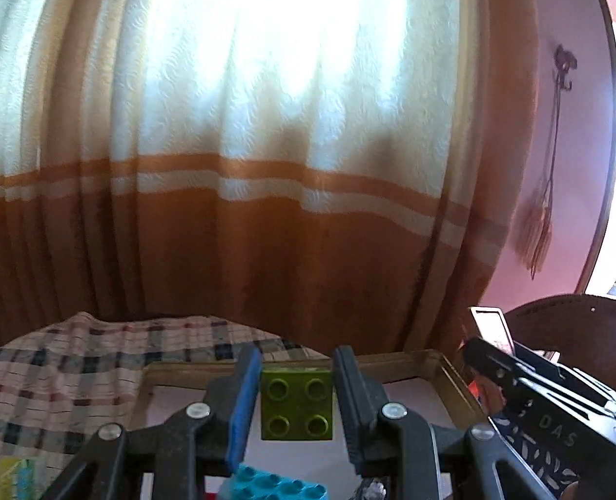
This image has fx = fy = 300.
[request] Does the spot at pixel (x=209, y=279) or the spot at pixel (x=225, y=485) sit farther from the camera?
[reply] spot at pixel (x=209, y=279)
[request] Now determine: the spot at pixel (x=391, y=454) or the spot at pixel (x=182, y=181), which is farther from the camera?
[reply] spot at pixel (x=182, y=181)
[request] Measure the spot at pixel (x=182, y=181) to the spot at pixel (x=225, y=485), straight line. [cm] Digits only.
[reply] 45.7
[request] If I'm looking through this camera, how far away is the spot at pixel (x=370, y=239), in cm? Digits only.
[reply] 51.6
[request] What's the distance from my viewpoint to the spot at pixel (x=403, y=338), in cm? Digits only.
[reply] 50.6
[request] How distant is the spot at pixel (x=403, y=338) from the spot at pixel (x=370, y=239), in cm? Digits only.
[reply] 18.9
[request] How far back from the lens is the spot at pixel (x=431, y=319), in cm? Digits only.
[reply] 46.3
